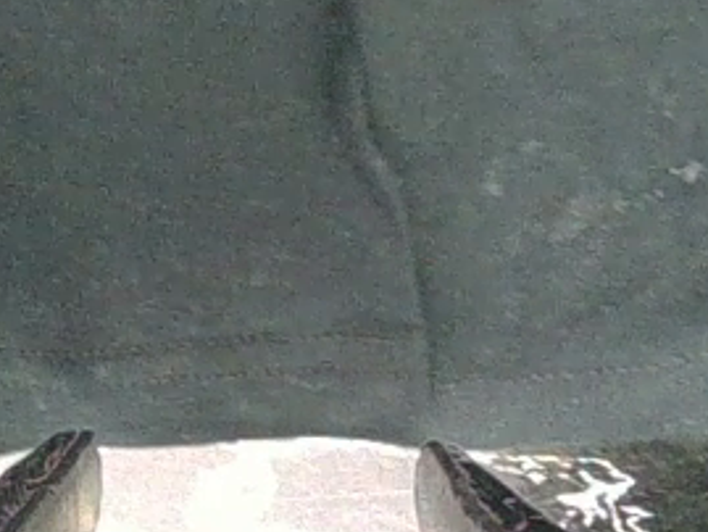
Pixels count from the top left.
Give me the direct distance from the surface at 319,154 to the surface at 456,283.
Approx. 3.2 cm.
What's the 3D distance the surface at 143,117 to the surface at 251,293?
Approx. 3.5 cm.
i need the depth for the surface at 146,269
Approx. 15.7 cm.
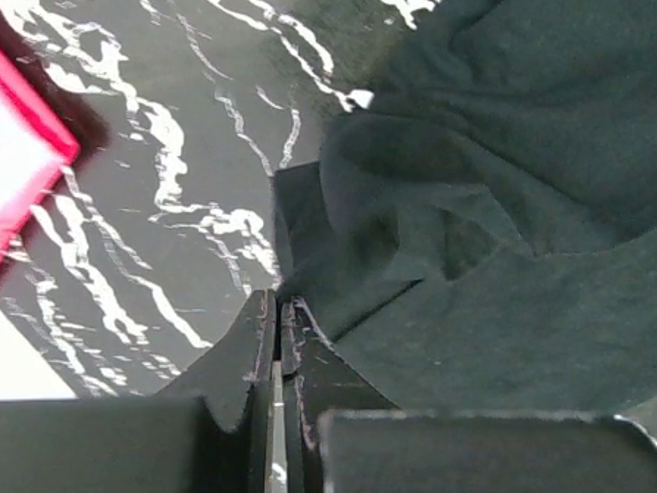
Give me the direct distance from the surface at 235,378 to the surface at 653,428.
Approx. 28.4 cm.
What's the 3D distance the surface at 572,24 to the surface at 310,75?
Approx. 11.9 cm.
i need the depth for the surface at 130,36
Approx. 31.2 cm.
